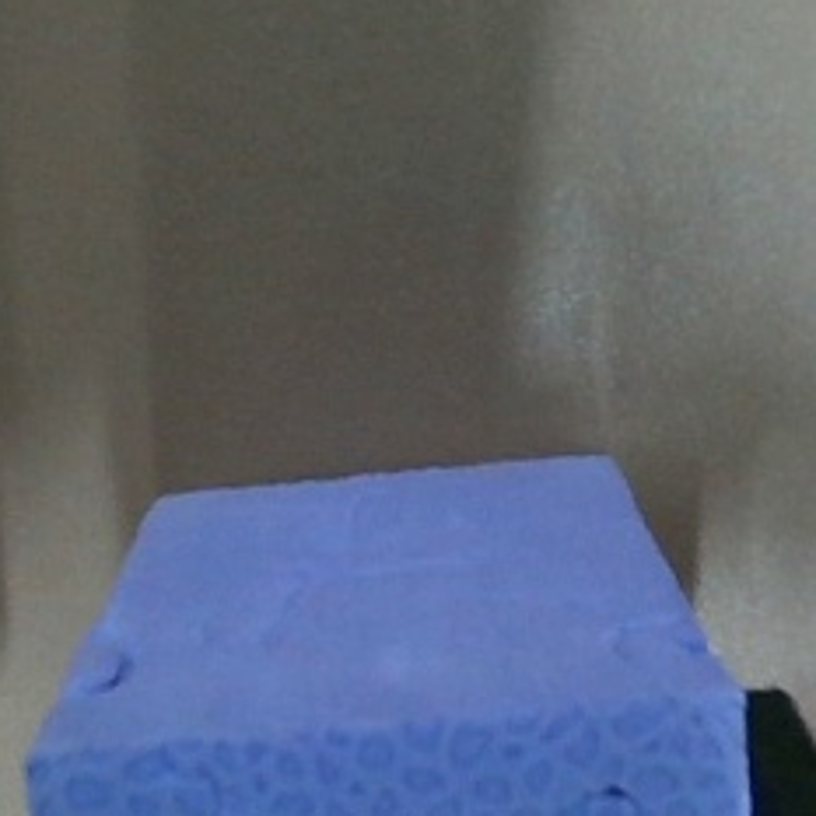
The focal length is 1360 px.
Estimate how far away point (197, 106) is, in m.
0.164
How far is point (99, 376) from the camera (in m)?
0.167
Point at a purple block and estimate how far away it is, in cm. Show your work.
Pixel: (393, 747)
Edges: (33, 759), (744, 759)
Apparent span = 744 - 33 = 711 px
Physical span ≈ 5.8 cm
Distance from the camera = focal length × physical span / apparent span = 1360 × 5.8 / 711 = 11.1 cm
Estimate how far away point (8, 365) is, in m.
0.166
